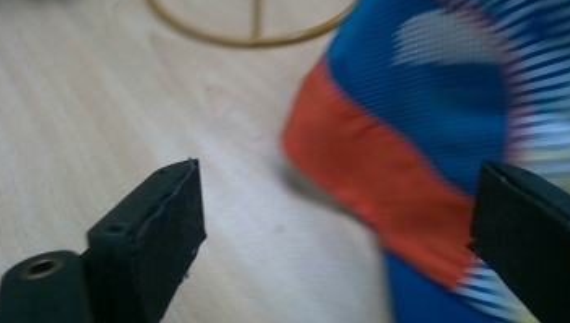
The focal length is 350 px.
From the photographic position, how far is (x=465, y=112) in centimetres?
11.7

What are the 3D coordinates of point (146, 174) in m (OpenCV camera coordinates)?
(-0.064, 0.006, 0.169)

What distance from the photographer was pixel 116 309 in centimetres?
6.7

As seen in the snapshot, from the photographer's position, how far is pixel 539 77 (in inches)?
3.90

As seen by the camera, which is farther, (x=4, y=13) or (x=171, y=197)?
(x=4, y=13)

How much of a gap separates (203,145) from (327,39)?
103 millimetres

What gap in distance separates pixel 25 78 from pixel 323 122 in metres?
0.170

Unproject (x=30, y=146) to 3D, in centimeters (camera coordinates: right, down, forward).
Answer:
(-12.3, -0.7, 17.7)

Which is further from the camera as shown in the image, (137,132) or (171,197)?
(137,132)

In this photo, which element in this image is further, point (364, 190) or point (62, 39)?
point (62, 39)

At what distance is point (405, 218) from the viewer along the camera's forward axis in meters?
0.141

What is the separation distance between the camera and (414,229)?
0.460ft

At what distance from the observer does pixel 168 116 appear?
0.612 ft

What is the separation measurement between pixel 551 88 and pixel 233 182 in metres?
0.127

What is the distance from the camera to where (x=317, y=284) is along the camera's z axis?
0.470 ft

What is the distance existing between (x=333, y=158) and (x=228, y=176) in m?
0.052

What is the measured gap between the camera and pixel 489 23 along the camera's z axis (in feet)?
0.338

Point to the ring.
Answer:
(252, 41)
